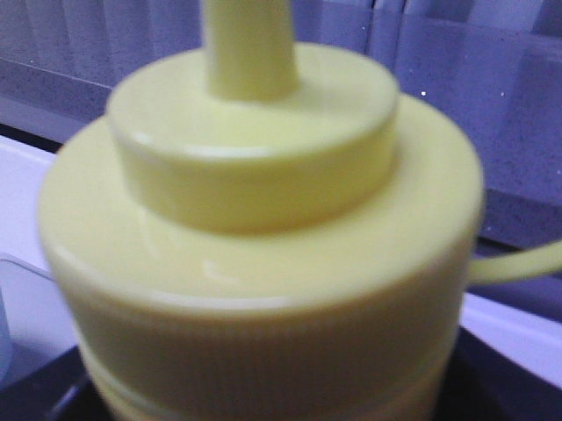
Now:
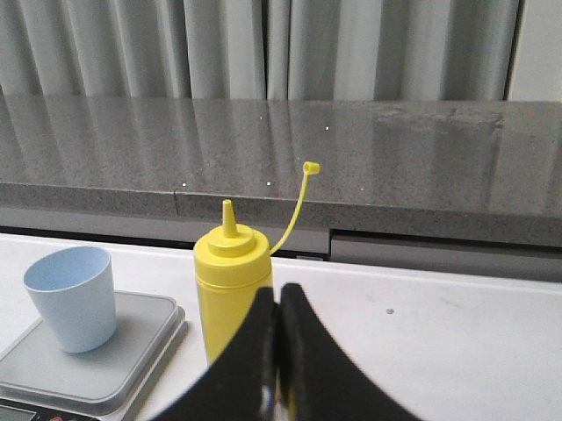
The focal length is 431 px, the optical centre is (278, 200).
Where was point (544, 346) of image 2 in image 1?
out of view
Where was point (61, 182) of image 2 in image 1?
[38, 61]
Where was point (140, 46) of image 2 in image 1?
out of view
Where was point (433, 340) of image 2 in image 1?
out of view
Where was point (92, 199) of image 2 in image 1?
[77, 96]
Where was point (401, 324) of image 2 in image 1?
out of view
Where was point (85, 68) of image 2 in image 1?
out of view
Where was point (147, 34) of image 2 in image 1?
out of view
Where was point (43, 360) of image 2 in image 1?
out of view
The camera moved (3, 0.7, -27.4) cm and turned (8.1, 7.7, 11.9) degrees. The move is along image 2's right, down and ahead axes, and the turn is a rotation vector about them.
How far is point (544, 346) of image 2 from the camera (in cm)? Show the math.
Match in image 1: out of view, so can't triangulate
Depth: about 45.2 cm
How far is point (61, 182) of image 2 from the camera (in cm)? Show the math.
Match in image 1: (38, 61)
Lens distortion: small
Corrected for the turn = (38, 61) rotated by (-8.1, -7.7, -11.9) degrees = (-55, 177)
Parallax in x = -55 - 61 = -116 px
Pixels from centre = -55 - 278 = -333 px
Depth = (focal length * move right - pixels from centre * move ahead) / parallax = (431 * 3 - (-333) * (-27.4)) / (-116) = (1293 - 9124.2) / (-116) = -7831.2 / (-116) = 67.5 cm
